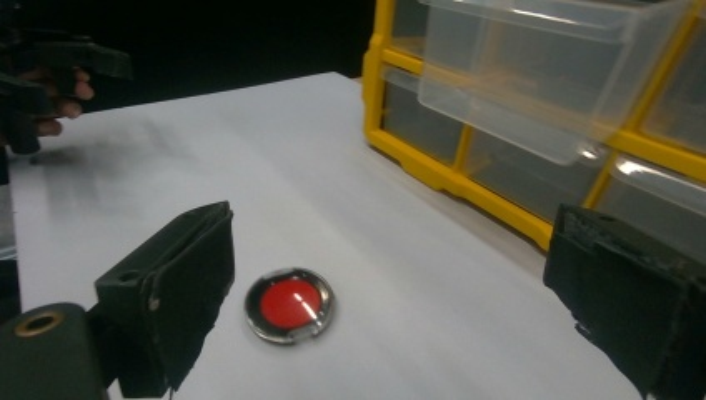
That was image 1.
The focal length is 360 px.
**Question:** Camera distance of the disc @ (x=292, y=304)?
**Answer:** 25.0 centimetres

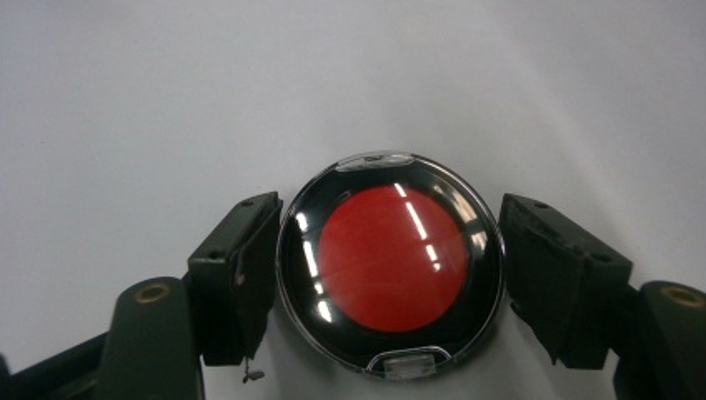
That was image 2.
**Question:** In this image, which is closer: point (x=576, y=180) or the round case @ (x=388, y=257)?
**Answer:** the round case @ (x=388, y=257)

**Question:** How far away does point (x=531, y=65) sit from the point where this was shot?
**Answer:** 13.3 centimetres

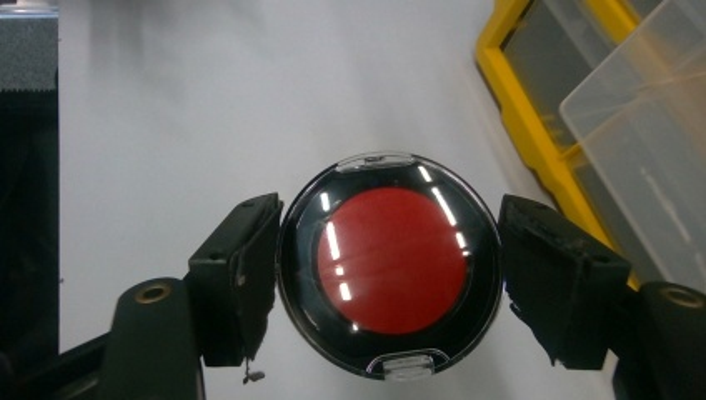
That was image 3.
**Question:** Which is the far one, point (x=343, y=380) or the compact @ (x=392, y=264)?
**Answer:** point (x=343, y=380)

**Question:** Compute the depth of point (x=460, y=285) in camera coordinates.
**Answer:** 8.0 centimetres

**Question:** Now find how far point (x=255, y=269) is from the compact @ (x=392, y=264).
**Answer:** 3.0 centimetres

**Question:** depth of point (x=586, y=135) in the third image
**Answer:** 16.9 centimetres

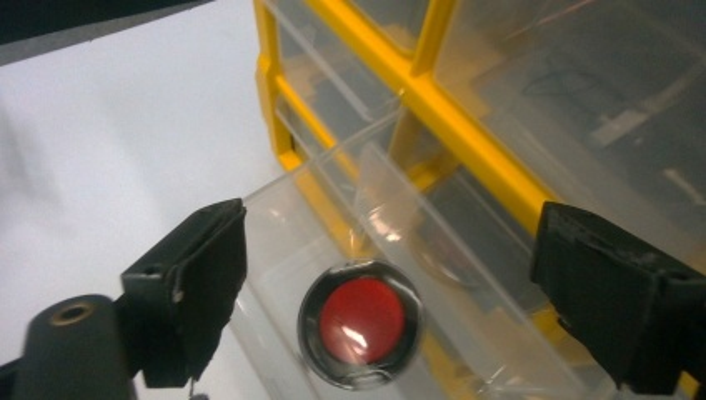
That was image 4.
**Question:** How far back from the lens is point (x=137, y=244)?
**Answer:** 31.9 centimetres

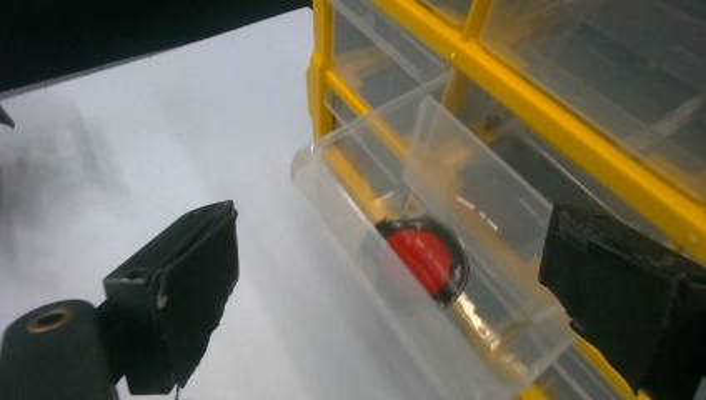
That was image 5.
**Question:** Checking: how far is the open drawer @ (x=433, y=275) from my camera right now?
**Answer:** 20.3 centimetres

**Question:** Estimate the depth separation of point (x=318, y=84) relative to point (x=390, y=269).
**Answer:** 16.9 centimetres

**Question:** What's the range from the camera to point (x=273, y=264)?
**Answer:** 33.5 centimetres

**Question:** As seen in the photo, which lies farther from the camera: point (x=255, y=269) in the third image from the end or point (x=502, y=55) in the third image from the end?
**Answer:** point (x=502, y=55) in the third image from the end

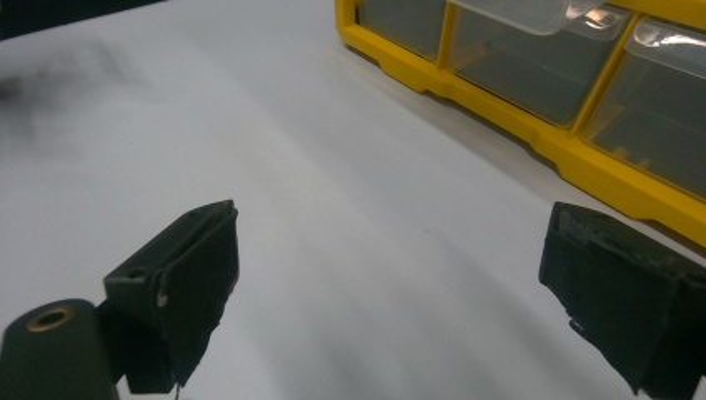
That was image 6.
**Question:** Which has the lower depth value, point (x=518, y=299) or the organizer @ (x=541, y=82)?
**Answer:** point (x=518, y=299)

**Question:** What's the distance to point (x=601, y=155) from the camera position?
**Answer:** 23.2 centimetres

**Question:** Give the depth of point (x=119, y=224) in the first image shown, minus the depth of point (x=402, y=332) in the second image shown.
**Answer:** 24.0 centimetres

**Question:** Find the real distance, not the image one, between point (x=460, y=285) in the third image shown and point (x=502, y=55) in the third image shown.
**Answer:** 30.9 centimetres

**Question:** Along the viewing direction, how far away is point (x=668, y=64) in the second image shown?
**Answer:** 13.2 centimetres

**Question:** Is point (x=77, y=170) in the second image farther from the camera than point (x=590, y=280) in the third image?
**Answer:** yes

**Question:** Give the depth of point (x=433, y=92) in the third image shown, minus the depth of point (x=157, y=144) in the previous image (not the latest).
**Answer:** -7.8 centimetres

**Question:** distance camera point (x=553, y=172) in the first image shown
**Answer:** 29.2 centimetres

